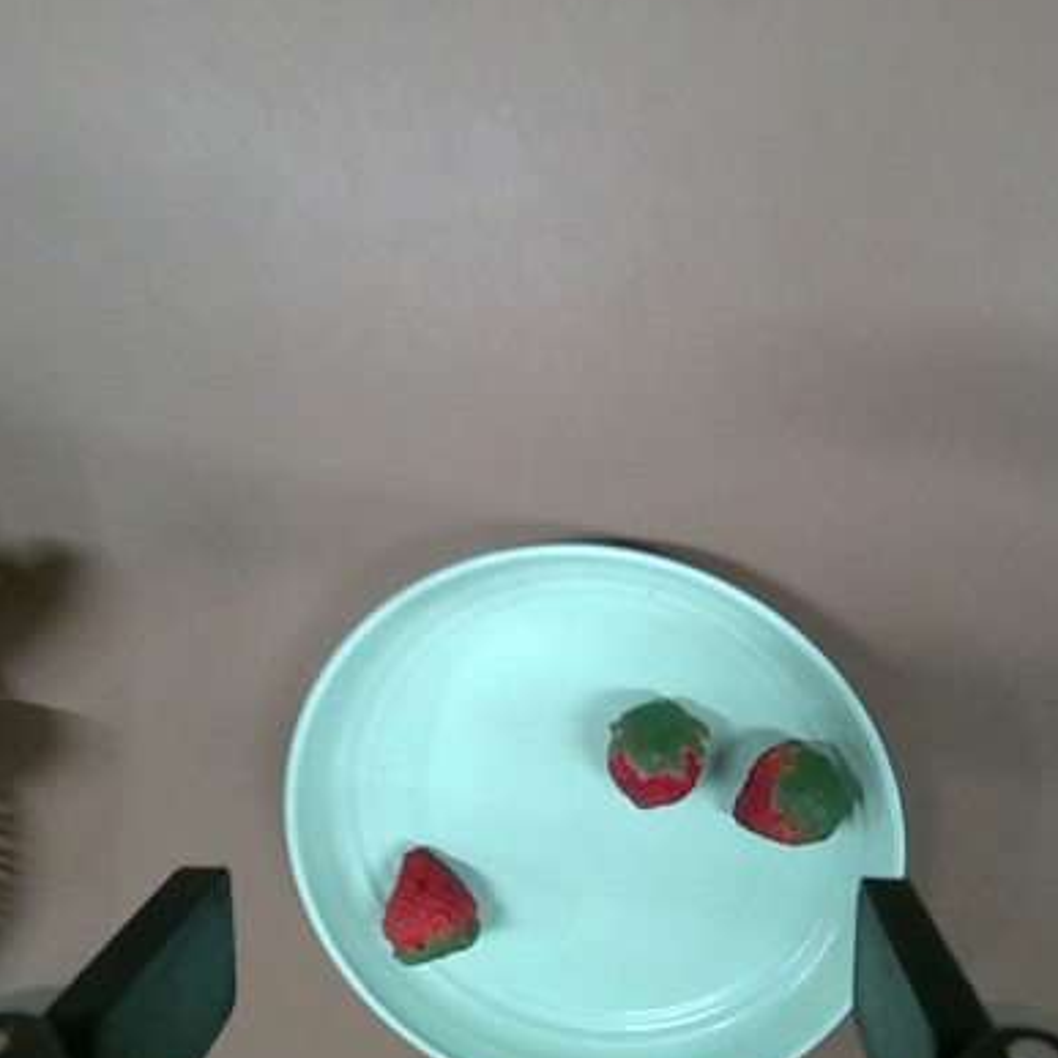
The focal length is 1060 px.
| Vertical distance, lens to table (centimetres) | 32.4 |
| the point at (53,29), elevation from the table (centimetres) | 0.0 |
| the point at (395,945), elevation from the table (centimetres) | 2.9 |
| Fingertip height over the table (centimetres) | 18.2 |
